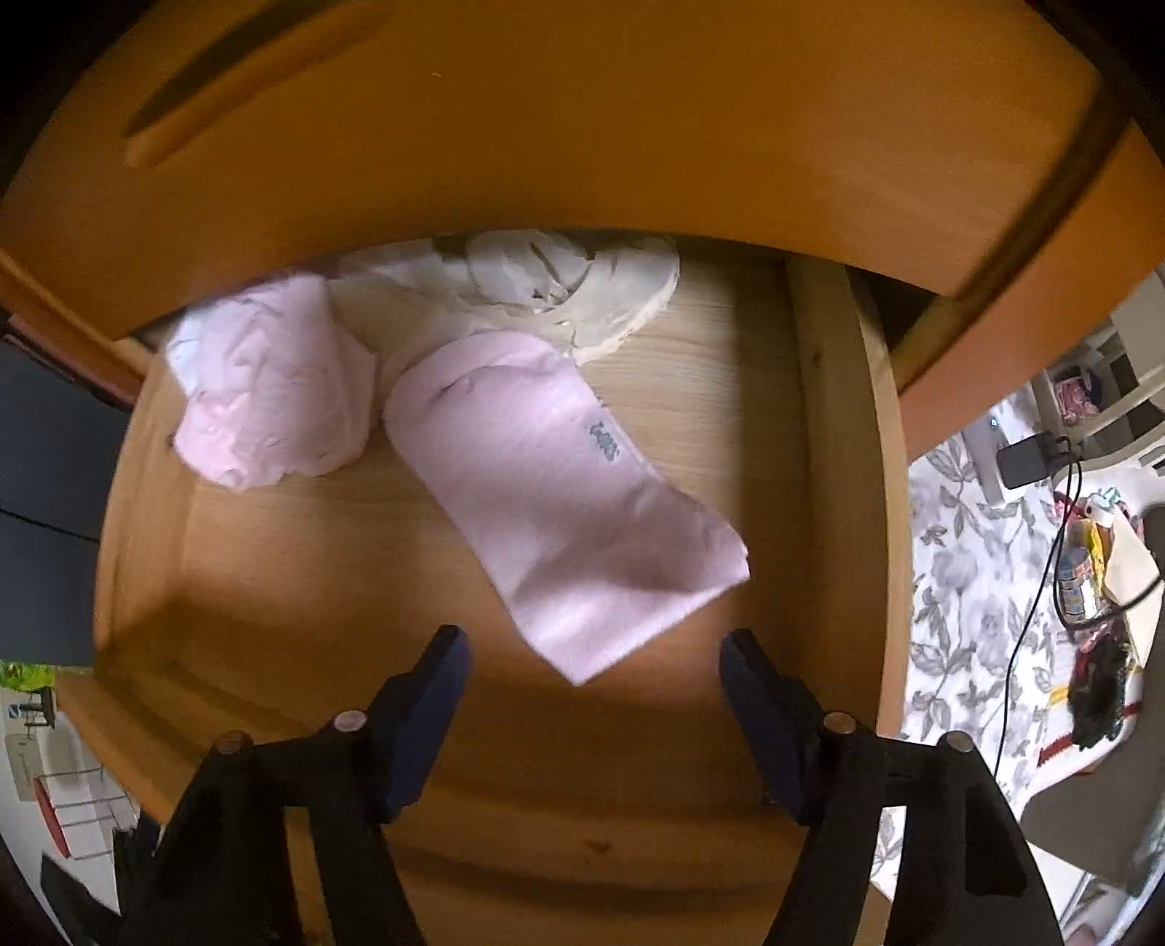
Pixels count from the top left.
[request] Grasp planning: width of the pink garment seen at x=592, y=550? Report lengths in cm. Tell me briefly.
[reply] My estimate is 7.5 centimeters.
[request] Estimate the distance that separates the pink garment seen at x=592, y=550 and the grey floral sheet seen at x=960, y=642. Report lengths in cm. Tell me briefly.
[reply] 39.8 centimeters or so.
